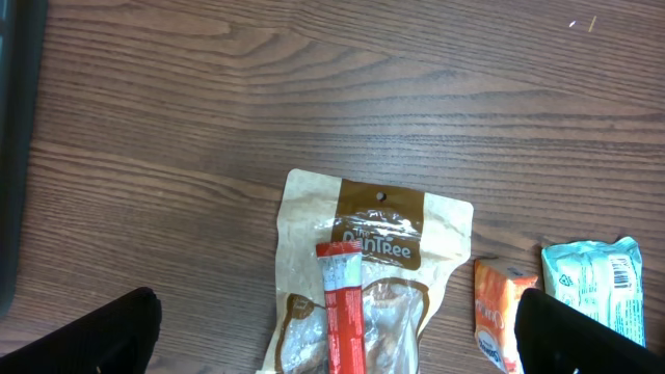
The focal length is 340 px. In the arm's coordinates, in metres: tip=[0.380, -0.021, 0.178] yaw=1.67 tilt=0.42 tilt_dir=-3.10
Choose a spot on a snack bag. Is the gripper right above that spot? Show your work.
Snack bag: pixel (409, 224)
Spot straight below the gripper: (327, 224)
Error right in the picture ≈ 0.064 m
Error up in the picture ≈ 0.000 m
Picture right, in the arm's axes = (cos(yaw), sin(yaw)) = (cos(1.67), sin(1.67)) = (-0.099, 0.995)
Picture up, in the arm's axes = (-sin(yaw), cos(yaw)) = (-0.995, -0.099)
Move = error right × picture right + error up × picture up = 0.064 × (-0.099, 0.995) + 0.000 × (-0.995, -0.099) = (-0.006, 0.064) m
New position = tip + move = (0.380, -0.021) + (-0.006, 0.064) = (0.374, 0.043) m
Distance to move = √((-0.006)² + 0.064²) = 0.064 m
Lined up (within 0.02 m)? 0.064 ≥ 0.02, so no
